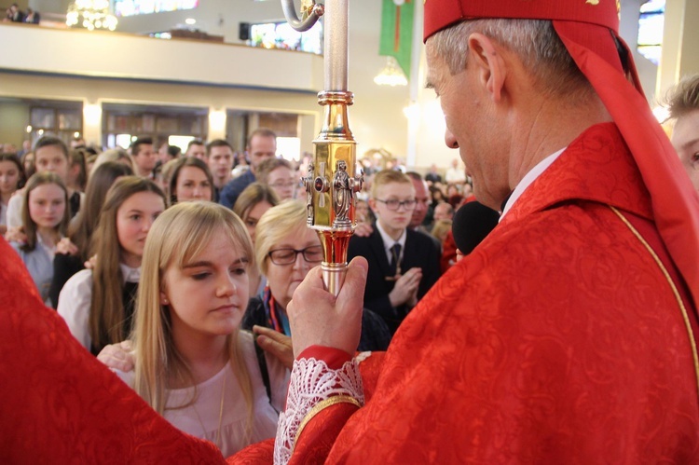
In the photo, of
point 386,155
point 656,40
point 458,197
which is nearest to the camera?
point 458,197

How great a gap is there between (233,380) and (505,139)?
1.34 metres

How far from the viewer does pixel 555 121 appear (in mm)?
1096

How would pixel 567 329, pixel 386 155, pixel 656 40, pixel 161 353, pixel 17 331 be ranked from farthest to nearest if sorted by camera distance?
pixel 386 155
pixel 656 40
pixel 161 353
pixel 17 331
pixel 567 329

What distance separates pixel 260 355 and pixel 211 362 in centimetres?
18

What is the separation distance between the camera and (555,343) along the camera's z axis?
858mm

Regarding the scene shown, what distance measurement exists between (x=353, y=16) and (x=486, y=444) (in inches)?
824

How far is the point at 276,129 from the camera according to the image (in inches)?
817

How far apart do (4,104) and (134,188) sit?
19.7 m

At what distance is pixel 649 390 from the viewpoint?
0.88 metres

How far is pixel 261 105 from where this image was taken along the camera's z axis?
62.4ft

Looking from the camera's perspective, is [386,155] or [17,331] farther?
[386,155]

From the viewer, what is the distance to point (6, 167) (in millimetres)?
5582

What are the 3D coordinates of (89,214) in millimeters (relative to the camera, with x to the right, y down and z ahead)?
(-1449, -98, 3846)

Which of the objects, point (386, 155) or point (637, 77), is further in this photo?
point (386, 155)

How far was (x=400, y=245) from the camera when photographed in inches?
168

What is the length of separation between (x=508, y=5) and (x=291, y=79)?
60.0 ft

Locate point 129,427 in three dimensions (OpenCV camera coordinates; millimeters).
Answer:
(-360, 318, 1130)

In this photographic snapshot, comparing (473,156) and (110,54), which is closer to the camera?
(473,156)

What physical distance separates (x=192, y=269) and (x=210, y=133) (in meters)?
17.0

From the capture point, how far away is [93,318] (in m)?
2.75

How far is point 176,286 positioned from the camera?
2115 millimetres

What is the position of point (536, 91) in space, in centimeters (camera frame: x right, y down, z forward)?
(30, -22, 109)
